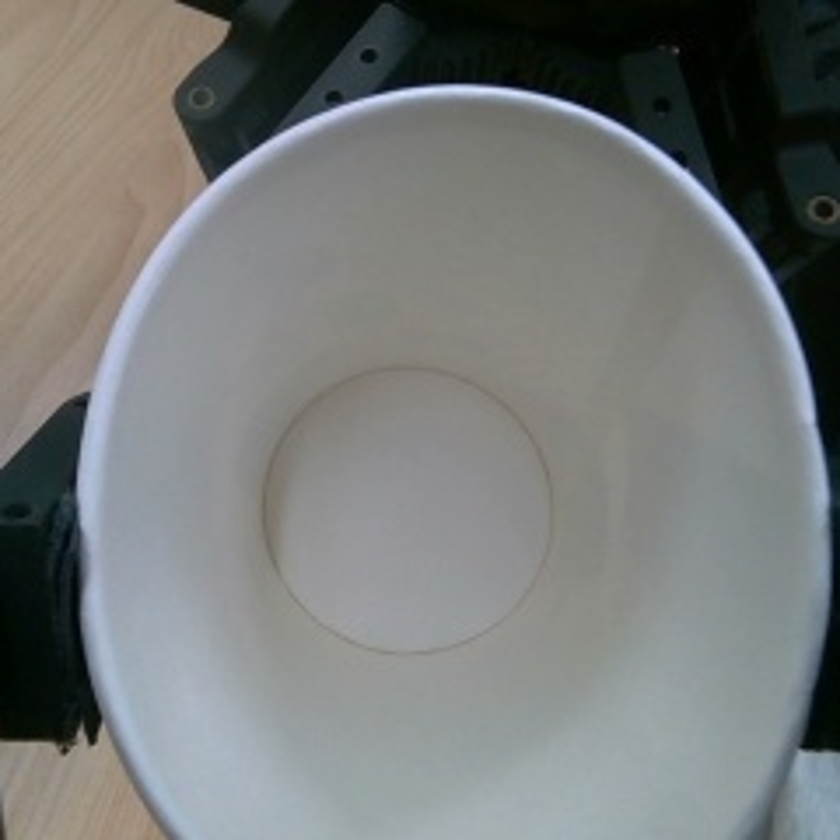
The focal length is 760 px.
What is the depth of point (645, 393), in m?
0.090
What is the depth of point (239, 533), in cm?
11.2
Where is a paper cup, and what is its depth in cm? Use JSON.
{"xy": [425, 509], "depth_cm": 12.7}
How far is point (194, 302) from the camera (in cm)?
8.0
